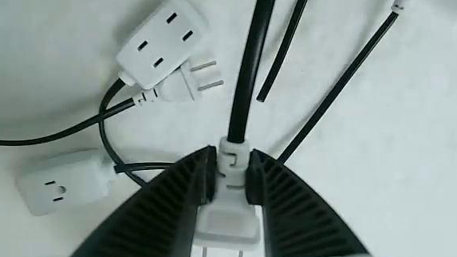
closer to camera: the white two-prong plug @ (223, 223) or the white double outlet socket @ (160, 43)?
The white two-prong plug is the nearer one.

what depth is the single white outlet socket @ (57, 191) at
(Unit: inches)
About 8 inches.

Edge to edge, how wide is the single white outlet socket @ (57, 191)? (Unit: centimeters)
3 centimeters, roughly.

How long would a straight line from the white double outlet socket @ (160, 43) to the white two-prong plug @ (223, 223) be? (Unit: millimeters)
About 102 millimeters apart.

